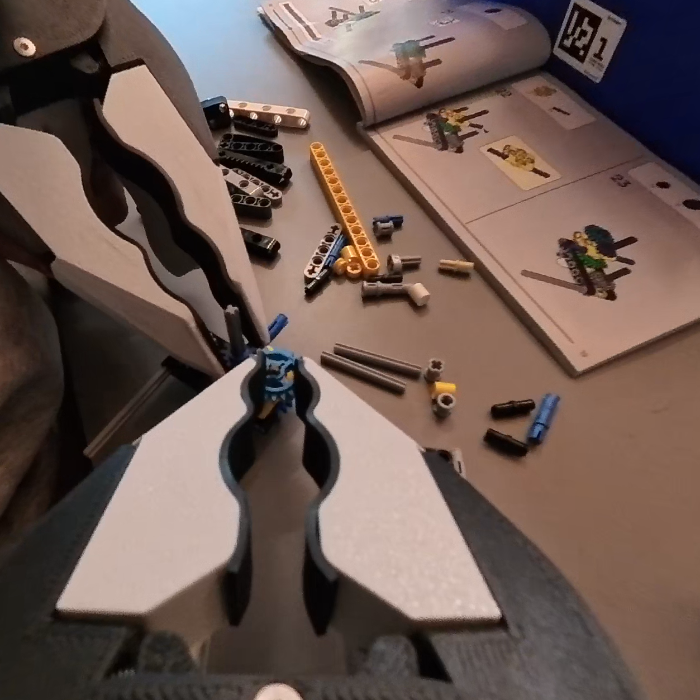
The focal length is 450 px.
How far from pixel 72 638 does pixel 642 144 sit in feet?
1.129

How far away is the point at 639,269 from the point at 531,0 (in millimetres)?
196

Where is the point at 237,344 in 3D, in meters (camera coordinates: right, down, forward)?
(-0.040, -0.001, 0.152)

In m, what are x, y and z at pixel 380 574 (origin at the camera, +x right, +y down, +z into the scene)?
(0.004, 0.035, 0.067)

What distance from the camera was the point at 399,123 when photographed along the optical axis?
30.0 cm

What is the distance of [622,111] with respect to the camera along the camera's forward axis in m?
0.300

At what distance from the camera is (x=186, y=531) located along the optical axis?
0.069 metres

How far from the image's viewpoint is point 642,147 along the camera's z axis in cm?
29.3

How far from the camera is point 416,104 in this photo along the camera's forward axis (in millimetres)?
301

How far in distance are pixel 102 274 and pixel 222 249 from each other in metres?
0.040

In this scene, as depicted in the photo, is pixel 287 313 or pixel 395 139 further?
pixel 395 139

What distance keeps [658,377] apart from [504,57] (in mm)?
216

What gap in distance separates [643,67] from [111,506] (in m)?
0.330

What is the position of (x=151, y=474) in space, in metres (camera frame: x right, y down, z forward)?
(-0.039, 0.024, 0.080)

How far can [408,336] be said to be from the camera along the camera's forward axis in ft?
0.710

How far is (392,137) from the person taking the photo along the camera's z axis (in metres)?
0.292

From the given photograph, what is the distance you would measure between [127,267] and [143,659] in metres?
0.118

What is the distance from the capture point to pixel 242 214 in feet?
0.835

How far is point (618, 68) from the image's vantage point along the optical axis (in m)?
0.293
